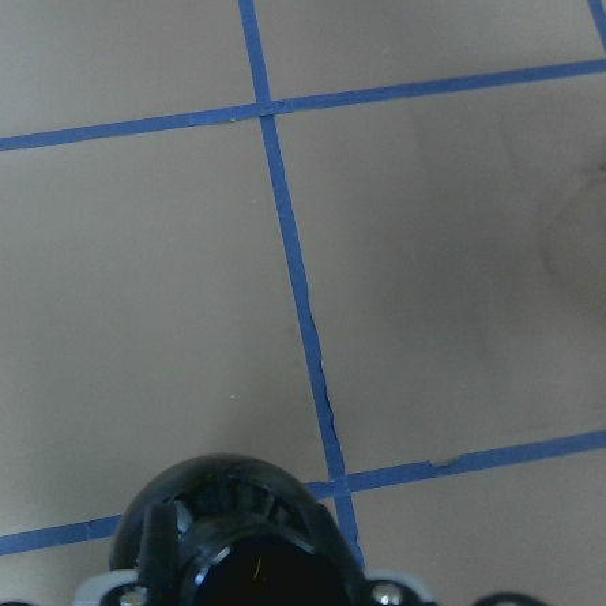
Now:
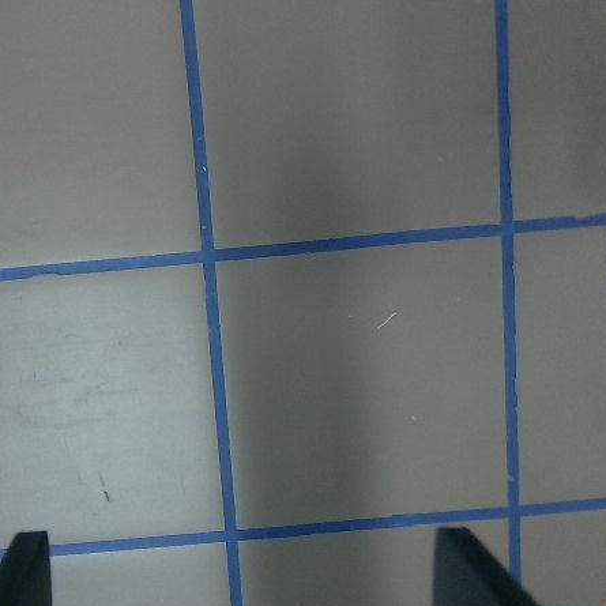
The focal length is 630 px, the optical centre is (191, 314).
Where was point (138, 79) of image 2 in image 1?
out of view
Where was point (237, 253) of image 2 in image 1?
out of view
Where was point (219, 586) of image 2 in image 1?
out of view
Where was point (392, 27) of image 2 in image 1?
[149, 239]
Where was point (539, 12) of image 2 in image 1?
[329, 210]
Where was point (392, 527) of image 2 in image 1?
out of view
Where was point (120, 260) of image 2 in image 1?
out of view
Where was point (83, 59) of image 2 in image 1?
out of view
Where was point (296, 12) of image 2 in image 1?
[26, 229]
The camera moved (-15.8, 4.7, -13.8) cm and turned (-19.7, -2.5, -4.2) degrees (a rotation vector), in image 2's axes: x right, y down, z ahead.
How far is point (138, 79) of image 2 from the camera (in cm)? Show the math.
Same point in image 1: out of view, so can't triangulate
Depth ≈ 49.6 cm
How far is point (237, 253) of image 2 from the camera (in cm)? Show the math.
Same point in image 1: out of view, so can't triangulate
Depth ≈ 51.2 cm
